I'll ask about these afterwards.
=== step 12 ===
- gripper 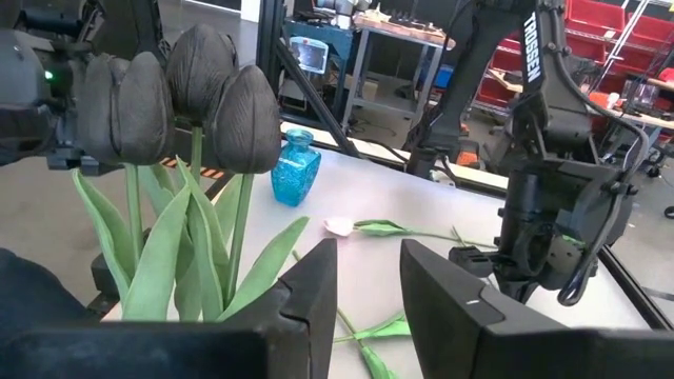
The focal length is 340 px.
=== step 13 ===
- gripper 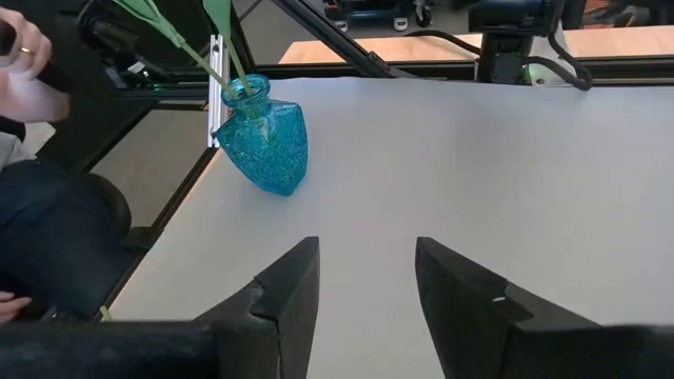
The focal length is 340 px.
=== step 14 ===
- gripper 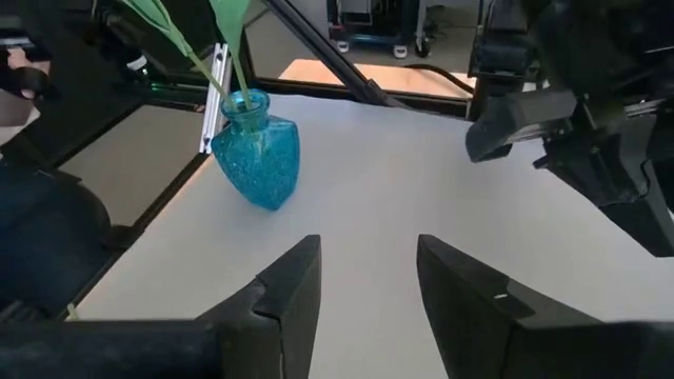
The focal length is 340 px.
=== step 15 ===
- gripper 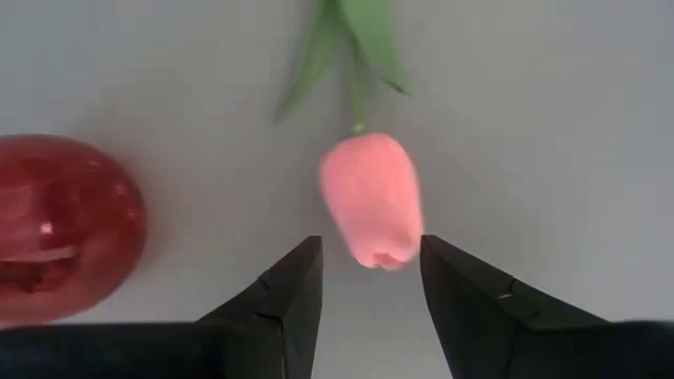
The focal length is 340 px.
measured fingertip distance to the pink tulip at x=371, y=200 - 15 mm
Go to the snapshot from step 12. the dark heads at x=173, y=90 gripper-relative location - left by 85 mm, then up by 45 mm, then forward by 62 mm
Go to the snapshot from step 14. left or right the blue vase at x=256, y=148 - left
